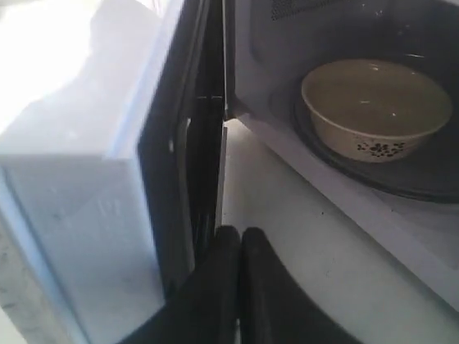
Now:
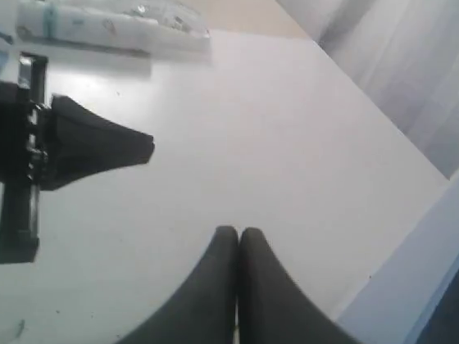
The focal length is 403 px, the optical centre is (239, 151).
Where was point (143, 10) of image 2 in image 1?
out of view
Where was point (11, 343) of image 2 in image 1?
out of view
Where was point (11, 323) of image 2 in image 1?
out of view
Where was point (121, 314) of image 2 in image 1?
out of view
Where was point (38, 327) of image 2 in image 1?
out of view
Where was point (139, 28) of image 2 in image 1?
out of view
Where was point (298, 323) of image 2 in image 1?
on the gripper
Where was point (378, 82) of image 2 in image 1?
out of view
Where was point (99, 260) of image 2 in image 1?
out of view
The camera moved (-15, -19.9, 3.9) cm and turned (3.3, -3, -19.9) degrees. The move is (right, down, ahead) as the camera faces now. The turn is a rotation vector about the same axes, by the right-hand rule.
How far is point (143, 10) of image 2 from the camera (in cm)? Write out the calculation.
In image 1: out of view, so can't triangulate
Depth by eye ≈ 81.4 cm
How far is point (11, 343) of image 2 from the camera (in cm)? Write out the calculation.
In image 1: out of view, so can't triangulate
Depth by eye ≈ 34.9 cm
